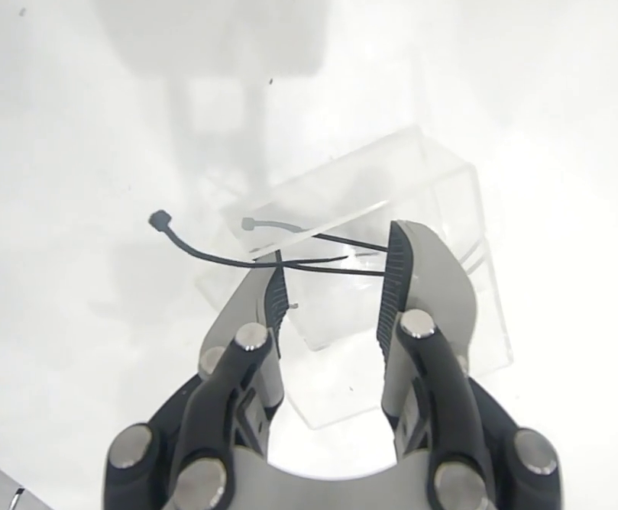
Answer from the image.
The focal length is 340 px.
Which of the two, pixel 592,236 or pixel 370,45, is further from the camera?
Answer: pixel 592,236
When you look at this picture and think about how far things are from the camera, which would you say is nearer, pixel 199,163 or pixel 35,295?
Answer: pixel 199,163
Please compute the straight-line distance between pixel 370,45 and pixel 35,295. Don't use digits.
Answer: eighteen centimetres
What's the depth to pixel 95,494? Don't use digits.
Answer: twenty-five centimetres
